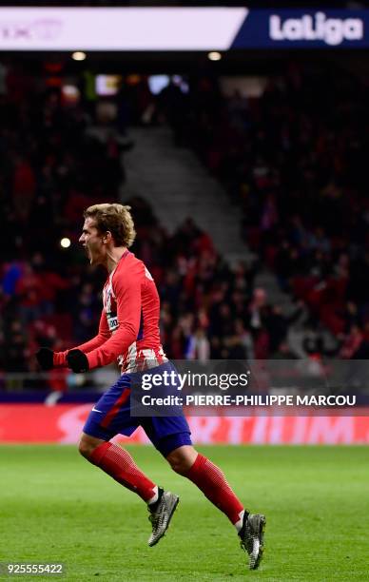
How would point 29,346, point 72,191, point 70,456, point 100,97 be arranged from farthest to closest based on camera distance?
1. point 100,97
2. point 72,191
3. point 29,346
4. point 70,456

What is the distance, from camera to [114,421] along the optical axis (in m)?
16.1

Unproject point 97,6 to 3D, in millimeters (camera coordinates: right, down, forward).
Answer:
(-1429, -4678, 42750)

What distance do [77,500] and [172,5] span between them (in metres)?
25.9

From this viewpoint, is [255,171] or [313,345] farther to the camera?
[255,171]

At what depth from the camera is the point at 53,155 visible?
52125mm

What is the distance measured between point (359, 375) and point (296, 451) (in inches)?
72.0

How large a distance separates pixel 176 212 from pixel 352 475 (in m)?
27.3

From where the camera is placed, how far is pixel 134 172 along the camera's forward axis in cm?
5784

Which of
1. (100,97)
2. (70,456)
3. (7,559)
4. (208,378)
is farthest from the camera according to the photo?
(100,97)

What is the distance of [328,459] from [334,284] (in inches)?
624

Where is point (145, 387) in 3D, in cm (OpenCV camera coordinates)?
(-24, 59, 1594)

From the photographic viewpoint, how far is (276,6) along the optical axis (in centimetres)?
5069

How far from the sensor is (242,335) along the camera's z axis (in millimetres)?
44781

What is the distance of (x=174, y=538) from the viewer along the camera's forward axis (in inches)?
755

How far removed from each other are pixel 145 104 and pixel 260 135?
14.2 ft

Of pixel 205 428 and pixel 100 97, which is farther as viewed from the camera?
pixel 100 97

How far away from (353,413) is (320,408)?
24.5 ft

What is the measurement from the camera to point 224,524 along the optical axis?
21.1m

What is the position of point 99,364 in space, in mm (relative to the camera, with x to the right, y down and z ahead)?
(-491, 425, 15023)

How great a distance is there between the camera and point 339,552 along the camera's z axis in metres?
17.5

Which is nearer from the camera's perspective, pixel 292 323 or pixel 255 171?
pixel 292 323

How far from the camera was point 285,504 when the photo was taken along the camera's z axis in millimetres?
23984
